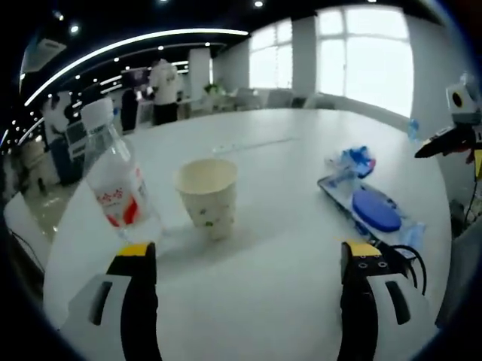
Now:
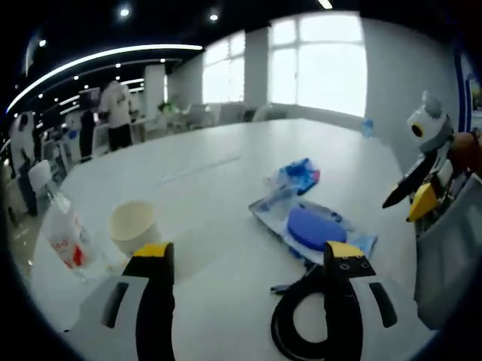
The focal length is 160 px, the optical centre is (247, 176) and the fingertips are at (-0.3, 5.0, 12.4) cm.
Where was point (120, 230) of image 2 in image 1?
[191, 184]
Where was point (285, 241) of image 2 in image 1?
[352, 217]
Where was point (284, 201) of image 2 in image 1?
[348, 181]
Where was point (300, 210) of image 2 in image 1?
[362, 192]
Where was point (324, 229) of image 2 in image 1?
[383, 212]
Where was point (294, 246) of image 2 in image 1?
[361, 221]
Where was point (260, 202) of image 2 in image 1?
[328, 179]
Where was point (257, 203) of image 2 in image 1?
[325, 179]
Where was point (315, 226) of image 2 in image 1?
[376, 208]
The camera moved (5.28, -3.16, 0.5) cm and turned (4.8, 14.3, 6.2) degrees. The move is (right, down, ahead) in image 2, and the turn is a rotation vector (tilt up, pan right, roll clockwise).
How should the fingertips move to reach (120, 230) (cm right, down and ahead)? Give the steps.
Same point in image 1: (191, 184)
Lens distortion: too large to triangulate
Estimated depth ≈ 13.1 cm
Right of the camera ≈ -14.5 cm
Down from the camera ≈ 6.1 cm
Offset = (right, down, depth) - fingertips = (-14.5, 6.1, 13.1) - (-0.3, 5.0, 12.4) = (-14.2, 1.1, 0.7) cm
Would the fingertips close on that exact spot? no
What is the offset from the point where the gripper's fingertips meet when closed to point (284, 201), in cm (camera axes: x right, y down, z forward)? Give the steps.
Same point in image 1: (348, 181)
Lens distortion: too large to triangulate
Estimated depth ≈ 29.1 cm
Right of the camera ≈ 6.9 cm
Down from the camera ≈ 4.7 cm
Offset = (right, down, depth) - fingertips = (6.9, 4.7, 29.1) - (-0.3, 5.0, 12.4) = (7.2, -0.3, 16.7) cm
Would the fingertips close on that exact spot? no
